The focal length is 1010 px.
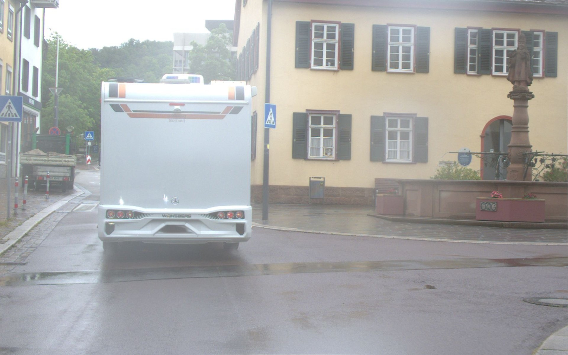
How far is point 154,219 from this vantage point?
14.4 m

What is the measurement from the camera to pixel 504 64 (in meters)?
35.1

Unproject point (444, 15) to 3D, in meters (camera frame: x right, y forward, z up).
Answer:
(5.57, 34.80, 5.39)

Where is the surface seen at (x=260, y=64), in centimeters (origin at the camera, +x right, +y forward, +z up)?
(-77, 3651, 390)

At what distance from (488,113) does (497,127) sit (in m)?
1.46

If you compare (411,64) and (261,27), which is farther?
(261,27)

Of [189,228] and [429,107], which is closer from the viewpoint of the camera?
[189,228]

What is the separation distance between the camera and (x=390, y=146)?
3443 cm

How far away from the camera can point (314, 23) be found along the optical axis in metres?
34.3

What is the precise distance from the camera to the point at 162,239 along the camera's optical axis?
47.2ft

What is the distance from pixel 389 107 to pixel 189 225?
20.9 m

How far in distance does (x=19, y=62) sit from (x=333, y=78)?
26.6 metres

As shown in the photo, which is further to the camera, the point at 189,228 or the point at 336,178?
the point at 336,178

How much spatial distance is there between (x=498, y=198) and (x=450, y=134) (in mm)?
11841

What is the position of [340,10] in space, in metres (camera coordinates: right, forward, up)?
(1.98, 34.36, 5.50)

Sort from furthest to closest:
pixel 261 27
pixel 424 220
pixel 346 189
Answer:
pixel 261 27 > pixel 346 189 > pixel 424 220

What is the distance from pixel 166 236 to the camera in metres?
14.5

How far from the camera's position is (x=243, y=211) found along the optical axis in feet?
47.8

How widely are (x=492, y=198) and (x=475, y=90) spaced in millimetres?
12350

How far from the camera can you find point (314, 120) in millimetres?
34185

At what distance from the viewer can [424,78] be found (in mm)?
34680

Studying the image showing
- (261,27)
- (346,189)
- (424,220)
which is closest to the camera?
(424,220)

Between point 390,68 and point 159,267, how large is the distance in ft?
70.3
